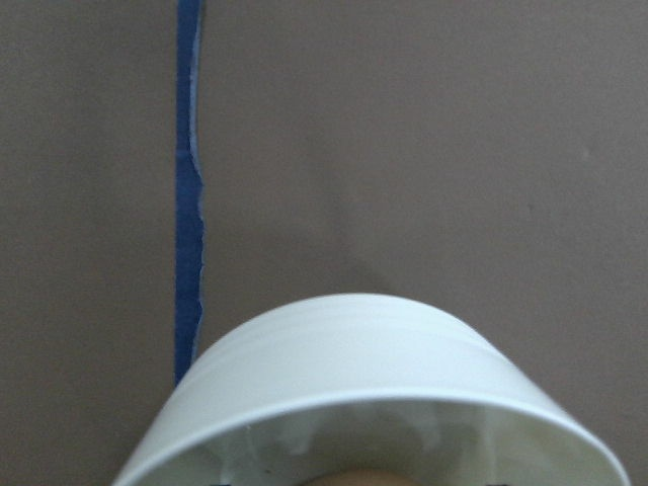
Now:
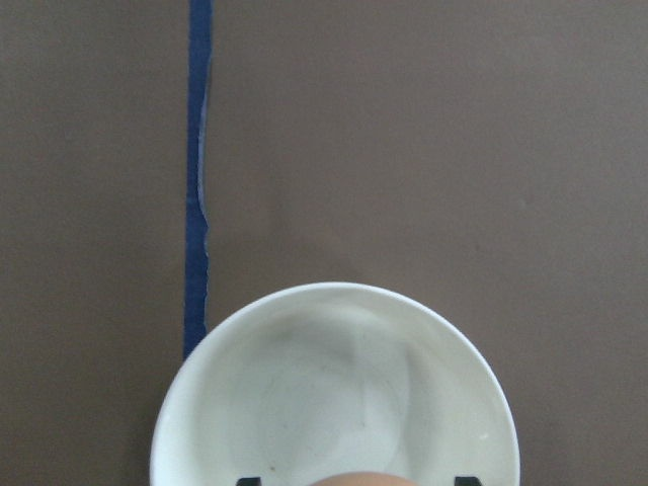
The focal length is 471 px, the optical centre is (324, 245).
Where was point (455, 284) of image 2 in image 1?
[504, 250]
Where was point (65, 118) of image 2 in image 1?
[25, 56]
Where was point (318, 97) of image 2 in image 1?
[334, 25]
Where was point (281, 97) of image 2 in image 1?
[289, 25]
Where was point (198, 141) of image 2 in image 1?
[189, 81]
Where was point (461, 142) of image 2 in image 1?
[510, 77]
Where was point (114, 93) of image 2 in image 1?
[85, 24]
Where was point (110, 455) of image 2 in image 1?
[92, 463]
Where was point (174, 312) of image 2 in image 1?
[165, 290]
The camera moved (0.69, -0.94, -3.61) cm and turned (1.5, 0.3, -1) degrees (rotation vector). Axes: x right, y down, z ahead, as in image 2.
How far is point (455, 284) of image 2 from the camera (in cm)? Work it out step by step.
Same point in image 1: (504, 250)
Lens distortion: small
Without the rotation = (504, 250) rotated by (-1.5, -0.3, 1) degrees = (501, 265)
Disparity in x = 501 - 455 = 46 px
Pixels from centre = 501 - 324 = 177 px
Depth = (focal length * move right - pixels from centre * move ahead) / disparity = (471 * 0.69 - 177 * (-3.61)) / 46 = (324.99 - (-638.97)) / 46 = 963.96 / 46 = 21.0 cm
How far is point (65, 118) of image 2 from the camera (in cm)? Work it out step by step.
Same point in image 1: (25, 56)
Lens distortion: small
Without the rotation = (25, 56) rotated by (-1.5, -0.3, 1) degrees = (28, 64)
Disparity in y = 64 - 118 = -54 px
Pixels from centre = 64 - 245 = -181 px
Depth = (focal length * move down - pixels from centre * move ahead) / disparity = (471 * (-0.94) - (-181) * (-3.61)) / (-54) = (-442.74 - 653.41) / (-54) = -1096.15 / (-54) = 20.3 cm
